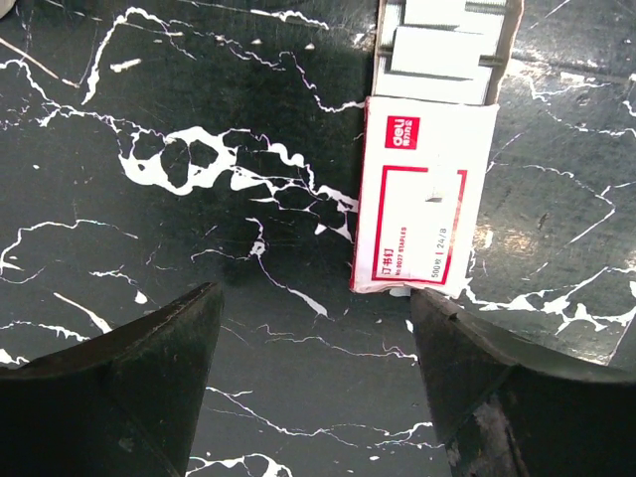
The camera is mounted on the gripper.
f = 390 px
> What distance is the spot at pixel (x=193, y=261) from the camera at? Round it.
16cm.
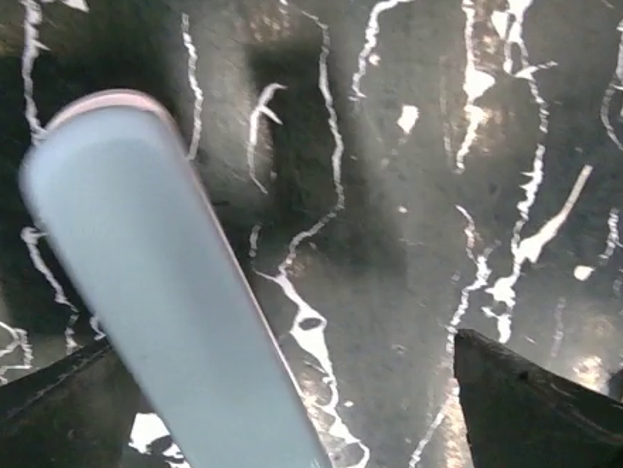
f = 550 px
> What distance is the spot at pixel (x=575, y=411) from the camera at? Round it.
9cm.
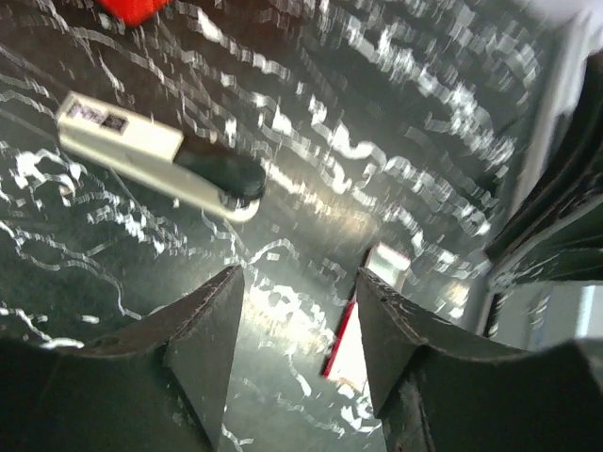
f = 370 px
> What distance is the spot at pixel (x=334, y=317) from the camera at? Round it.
32cm.
